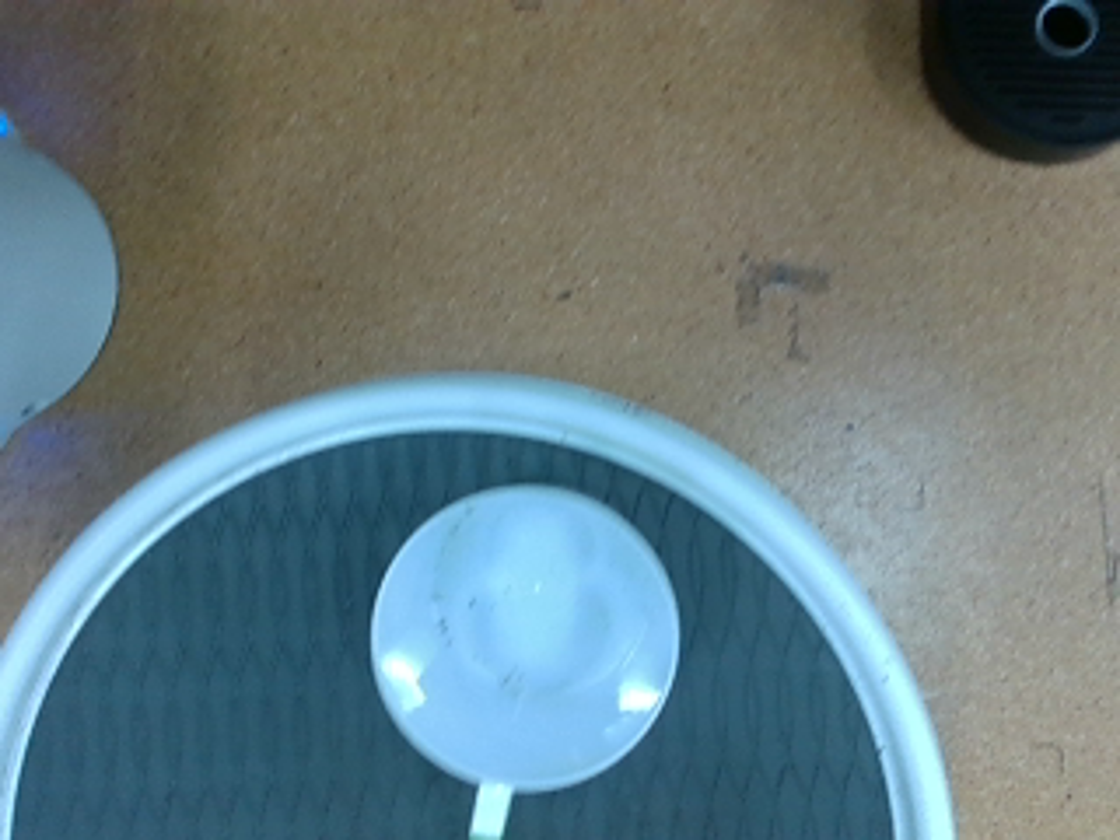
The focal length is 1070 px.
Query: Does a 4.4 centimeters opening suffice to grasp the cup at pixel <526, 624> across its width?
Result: No.
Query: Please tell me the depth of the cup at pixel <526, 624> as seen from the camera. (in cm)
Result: The cup at pixel <526, 624> sits about 32.3 centimeters away.
